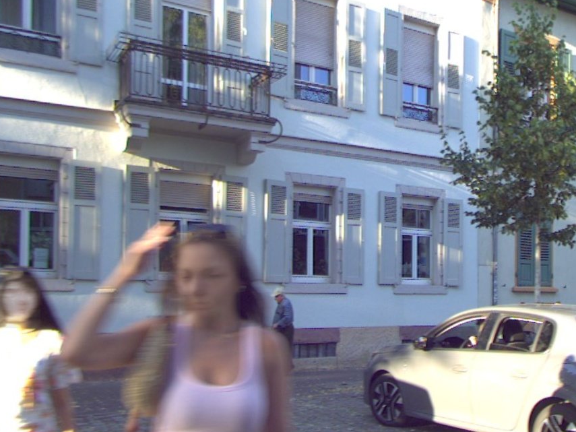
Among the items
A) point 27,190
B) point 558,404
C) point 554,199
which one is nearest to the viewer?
point 558,404

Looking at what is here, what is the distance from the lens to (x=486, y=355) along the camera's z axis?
6.15 metres

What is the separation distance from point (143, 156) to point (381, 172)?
504 cm

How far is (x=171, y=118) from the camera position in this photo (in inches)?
469

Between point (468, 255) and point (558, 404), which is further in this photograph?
point (468, 255)

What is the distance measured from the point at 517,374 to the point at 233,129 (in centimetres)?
785

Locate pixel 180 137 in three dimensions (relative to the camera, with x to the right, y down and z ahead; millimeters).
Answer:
(-1905, -1326, 12351)

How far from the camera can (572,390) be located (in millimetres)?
5338

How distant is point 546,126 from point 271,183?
556 cm

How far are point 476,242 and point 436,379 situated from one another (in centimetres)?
901

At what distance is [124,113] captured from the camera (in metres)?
11.3

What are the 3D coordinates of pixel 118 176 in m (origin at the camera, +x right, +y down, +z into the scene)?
(-2.86, -0.61, 11.78)

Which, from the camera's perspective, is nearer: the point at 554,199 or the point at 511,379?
the point at 511,379

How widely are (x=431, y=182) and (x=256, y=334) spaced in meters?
13.4

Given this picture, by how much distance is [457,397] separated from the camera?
6.49 m

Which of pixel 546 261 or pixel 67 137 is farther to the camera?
pixel 546 261

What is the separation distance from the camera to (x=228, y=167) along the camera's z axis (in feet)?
41.7

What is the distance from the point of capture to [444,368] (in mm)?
6700

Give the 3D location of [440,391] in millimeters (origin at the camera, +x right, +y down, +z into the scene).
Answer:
(1606, 1779, 6749)

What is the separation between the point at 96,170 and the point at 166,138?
4.47 ft

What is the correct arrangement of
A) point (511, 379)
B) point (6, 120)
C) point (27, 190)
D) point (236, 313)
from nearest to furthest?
point (236, 313) → point (511, 379) → point (6, 120) → point (27, 190)

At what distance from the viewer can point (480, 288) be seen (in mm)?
15238

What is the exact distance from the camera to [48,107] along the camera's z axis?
1135 cm
